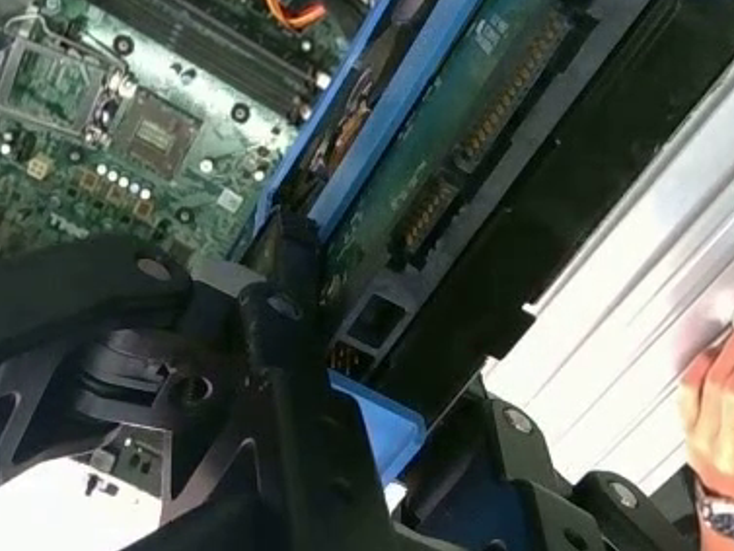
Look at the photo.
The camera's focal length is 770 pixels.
* **the spot at pixel (246,73) distance from lens (cm):** 43.6
* **the spot at pixel (446,322) distance from lens (cm):** 12.2
* **the spot at pixel (160,378) distance from lens (cm):** 10.8
* **the spot at pixel (219,30) distance from lens (cm):** 42.3
* **the spot at pixel (464,374) distance from lens (cm):** 12.6
